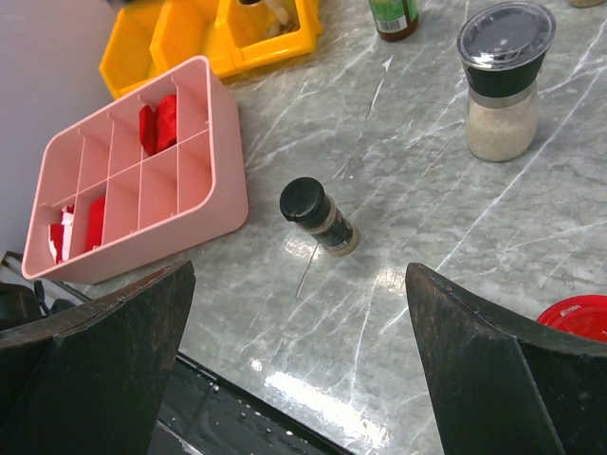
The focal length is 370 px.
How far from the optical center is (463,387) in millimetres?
93

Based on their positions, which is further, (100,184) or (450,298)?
(100,184)

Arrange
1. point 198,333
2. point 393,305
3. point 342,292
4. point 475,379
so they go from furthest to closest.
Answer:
point 198,333 > point 342,292 > point 393,305 > point 475,379

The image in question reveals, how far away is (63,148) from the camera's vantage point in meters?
0.57

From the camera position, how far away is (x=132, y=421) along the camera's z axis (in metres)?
0.10

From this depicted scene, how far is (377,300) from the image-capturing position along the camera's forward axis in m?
0.36

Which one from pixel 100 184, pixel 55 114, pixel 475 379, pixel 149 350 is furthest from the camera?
pixel 55 114

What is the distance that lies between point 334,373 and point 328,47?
0.42m

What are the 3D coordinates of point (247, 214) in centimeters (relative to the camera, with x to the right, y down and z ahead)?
(-7.8, -1.3, 45.6)

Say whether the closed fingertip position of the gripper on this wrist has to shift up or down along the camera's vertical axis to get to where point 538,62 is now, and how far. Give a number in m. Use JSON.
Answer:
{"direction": "up", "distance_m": 0.131}

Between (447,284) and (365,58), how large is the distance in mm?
437

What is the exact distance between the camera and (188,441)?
0.38 m

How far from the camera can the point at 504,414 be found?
0.07 m

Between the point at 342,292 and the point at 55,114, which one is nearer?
the point at 342,292

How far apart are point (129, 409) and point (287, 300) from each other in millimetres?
303

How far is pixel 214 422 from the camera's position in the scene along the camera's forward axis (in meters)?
0.38

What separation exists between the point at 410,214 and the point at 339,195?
84 millimetres

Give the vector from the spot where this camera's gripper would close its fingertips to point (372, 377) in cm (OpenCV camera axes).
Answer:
(6.1, 12.0, 18.8)

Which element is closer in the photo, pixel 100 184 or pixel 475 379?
pixel 475 379

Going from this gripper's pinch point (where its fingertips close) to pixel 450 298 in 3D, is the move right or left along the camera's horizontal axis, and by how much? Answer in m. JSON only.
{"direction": "right", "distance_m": 0.044}

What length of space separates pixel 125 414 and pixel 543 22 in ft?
1.05

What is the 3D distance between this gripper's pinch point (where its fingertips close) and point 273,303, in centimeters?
26.8

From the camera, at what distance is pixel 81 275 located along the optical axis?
47.9 centimetres

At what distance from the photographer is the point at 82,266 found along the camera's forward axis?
17.92 inches

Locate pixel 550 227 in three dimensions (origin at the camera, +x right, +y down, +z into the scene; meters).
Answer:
(0.210, 0.002, 0.323)

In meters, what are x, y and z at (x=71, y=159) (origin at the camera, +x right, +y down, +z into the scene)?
(-0.372, -0.103, 0.574)

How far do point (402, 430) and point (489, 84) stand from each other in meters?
0.29
